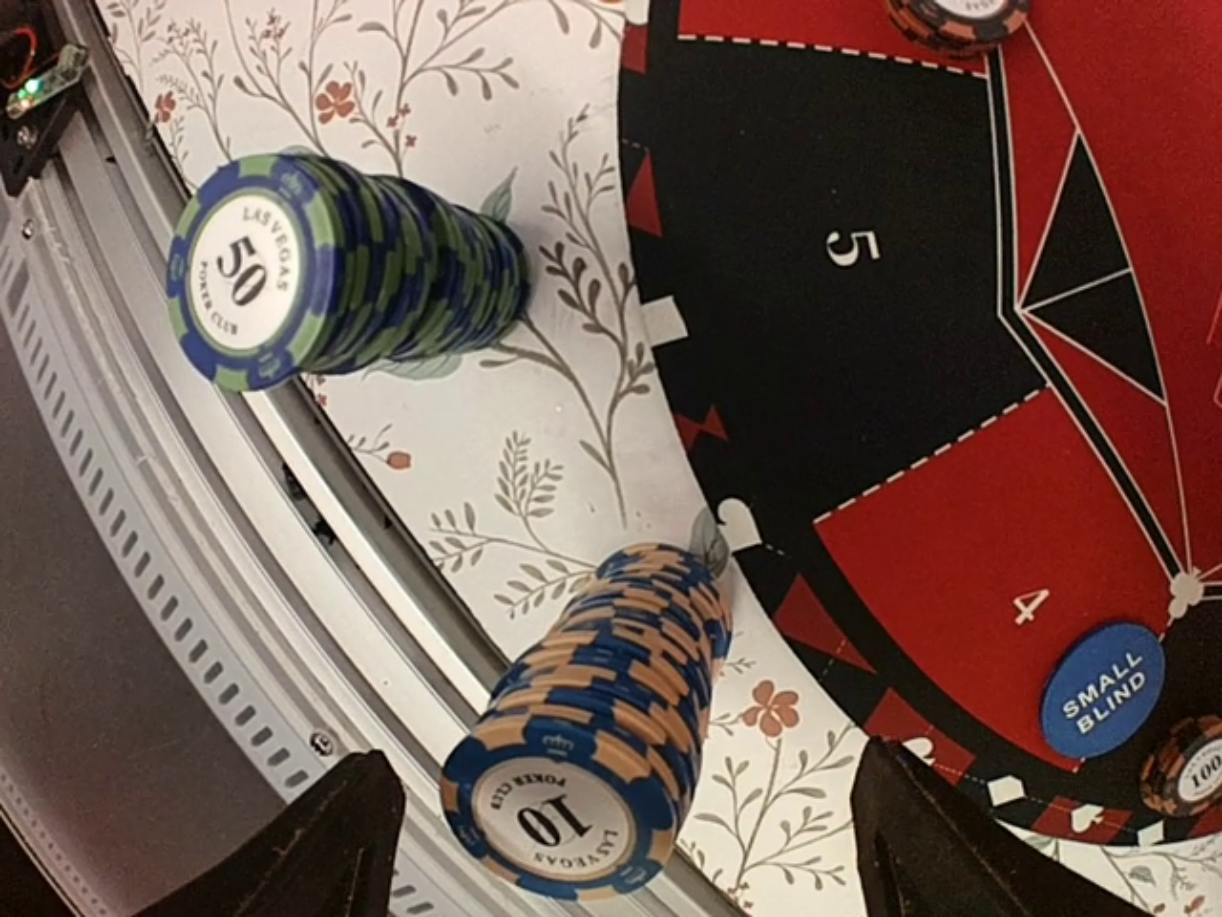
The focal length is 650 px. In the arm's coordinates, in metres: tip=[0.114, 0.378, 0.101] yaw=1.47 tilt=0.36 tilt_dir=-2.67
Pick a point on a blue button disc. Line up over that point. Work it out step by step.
Blue button disc: at (1100, 696)
Spot straight below the gripper: (623, 787)
Offset right in the picture ≈ 0.135 m
Offset up in the picture ≈ -0.037 m (as if seen from straight overhead; perspective puts the point's pixel above the landing spot)
Picture right, in the arm's axes = (cos(yaw), sin(yaw)) = (cos(1.47), sin(1.47)) = (0.101, 0.995)
Picture up, in the arm's axes = (-sin(yaw), cos(yaw)) = (-0.995, 0.101)
Move = offset right * picture right + offset up * picture up = 0.135 * (0.101, 0.995) + (-0.037) * (-0.995, 0.101) = (0.050, 0.131) m
New position = tip + move = (0.114, 0.378) + (0.050, 0.131) = (0.164, 0.509) m
Length of the move = sqrt(0.050^2 + 0.131^2) = 0.140 m
Lined up to begin with (within 0.02 m)? 0.140 >= 0.02, so no
